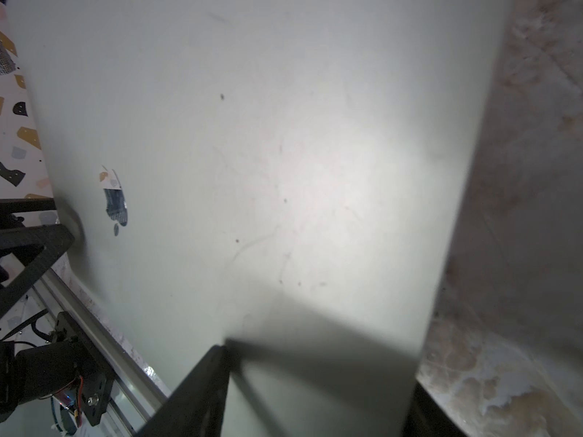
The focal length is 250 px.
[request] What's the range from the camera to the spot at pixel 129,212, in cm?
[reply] 12.5 centimeters
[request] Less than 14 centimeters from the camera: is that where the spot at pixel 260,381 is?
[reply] yes
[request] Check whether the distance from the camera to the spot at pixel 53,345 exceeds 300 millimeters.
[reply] yes
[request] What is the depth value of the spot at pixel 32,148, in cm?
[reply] 53.1 centimeters
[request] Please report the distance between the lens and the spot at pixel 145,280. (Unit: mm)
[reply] 129 millimeters
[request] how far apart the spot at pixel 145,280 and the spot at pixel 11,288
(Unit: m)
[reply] 0.110 meters
